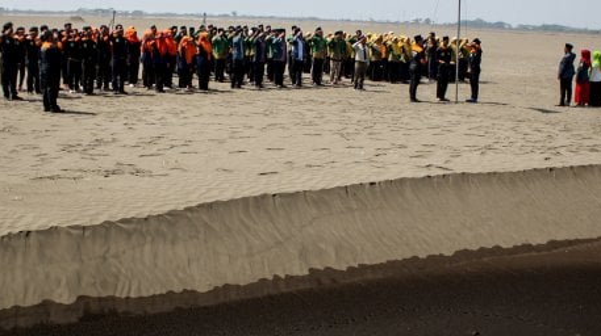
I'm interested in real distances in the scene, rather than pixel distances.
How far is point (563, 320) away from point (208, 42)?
15390 mm

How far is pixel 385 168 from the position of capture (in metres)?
11.9

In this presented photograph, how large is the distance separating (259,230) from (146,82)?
42.9ft

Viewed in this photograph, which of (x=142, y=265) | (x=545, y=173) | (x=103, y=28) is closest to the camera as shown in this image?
(x=142, y=265)

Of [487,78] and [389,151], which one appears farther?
[487,78]

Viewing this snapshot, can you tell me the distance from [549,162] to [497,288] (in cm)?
420

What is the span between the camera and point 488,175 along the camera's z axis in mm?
11860

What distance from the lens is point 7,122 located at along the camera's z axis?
1483cm

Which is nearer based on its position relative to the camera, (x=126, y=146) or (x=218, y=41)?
(x=126, y=146)

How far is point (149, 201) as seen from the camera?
32.0ft

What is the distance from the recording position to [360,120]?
17.3 m

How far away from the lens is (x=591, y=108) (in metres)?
21.5

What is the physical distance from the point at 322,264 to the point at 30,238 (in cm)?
320

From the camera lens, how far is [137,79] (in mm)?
22586

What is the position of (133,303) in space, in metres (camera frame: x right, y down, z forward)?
(-1.64, 1.34, 8.34)

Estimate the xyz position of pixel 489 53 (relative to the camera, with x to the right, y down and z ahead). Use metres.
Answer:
(11.81, -7.18, 53.18)

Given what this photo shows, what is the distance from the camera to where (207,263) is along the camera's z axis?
9063 millimetres

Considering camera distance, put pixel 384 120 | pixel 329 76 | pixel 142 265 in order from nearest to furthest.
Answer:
pixel 142 265 < pixel 384 120 < pixel 329 76

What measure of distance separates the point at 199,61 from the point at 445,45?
20.8 ft

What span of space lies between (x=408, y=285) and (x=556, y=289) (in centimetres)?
167

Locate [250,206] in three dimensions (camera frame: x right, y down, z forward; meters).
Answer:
(-0.58, 0.45, 9.90)

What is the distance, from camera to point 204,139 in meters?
14.0

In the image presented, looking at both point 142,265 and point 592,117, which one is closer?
point 142,265
